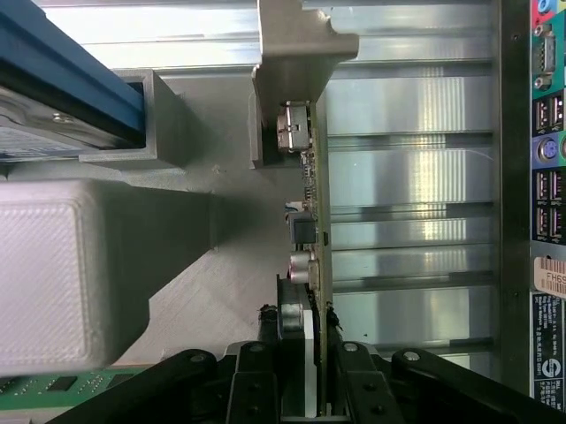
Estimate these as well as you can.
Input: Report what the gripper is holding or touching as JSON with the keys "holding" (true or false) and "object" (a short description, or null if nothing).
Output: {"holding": true, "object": "circuit board with a metal bracket"}
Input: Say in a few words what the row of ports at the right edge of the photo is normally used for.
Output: plugging in computer peripherals
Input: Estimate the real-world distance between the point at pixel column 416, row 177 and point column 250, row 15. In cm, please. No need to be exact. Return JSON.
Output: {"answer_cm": 13}
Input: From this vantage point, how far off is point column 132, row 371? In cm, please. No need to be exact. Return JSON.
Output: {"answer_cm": 19}
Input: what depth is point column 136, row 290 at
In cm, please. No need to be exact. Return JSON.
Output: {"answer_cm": 6}
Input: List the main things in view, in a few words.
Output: black gripper, circuit board with metal bracket, ridged metal panel, computer ports, white rounded block, blue object, green circuit board
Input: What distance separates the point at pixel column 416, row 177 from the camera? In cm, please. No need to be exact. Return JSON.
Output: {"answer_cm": 20}
